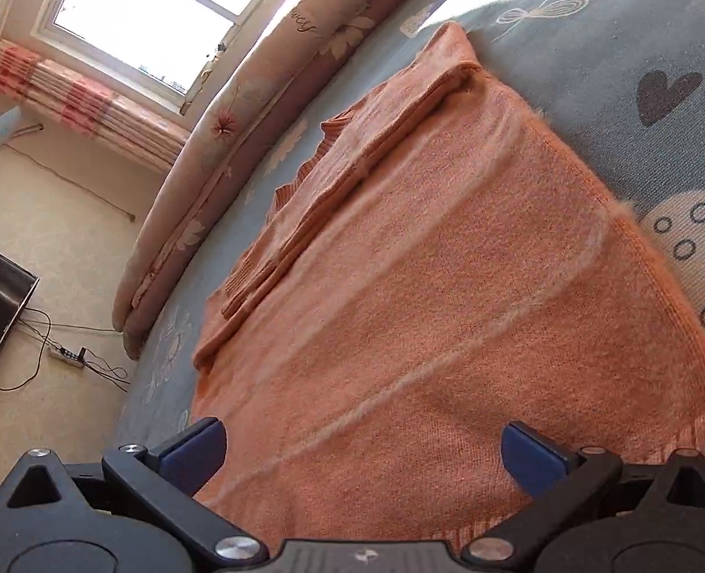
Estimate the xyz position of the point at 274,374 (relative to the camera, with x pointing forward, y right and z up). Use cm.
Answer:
(33.8, -6.3, -7.0)

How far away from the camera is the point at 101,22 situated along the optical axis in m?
2.118

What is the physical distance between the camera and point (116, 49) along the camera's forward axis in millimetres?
2276

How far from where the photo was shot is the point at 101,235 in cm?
241.5

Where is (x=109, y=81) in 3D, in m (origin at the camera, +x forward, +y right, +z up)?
(2.304, -1.615, 1.402)

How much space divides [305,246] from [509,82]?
0.826ft

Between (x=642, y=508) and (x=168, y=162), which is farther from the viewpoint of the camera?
(x=168, y=162)

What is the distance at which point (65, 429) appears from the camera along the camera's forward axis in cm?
161.3

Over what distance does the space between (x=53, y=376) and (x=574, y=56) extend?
2271 millimetres

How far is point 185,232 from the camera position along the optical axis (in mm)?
1246

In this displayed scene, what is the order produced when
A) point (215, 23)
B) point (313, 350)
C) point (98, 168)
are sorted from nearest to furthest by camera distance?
point (313, 350) < point (215, 23) < point (98, 168)

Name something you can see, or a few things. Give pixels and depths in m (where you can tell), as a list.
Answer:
- bright window (166, 2)
- sweater (437, 273): 0.232 m
- rolled pink floral quilt (241, 118): 0.997 m

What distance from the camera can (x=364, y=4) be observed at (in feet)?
2.693

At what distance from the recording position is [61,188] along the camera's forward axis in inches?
93.06

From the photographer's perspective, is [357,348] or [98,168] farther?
[98,168]

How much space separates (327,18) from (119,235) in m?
2.238

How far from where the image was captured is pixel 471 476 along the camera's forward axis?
0.487ft

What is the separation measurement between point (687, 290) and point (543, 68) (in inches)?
7.75
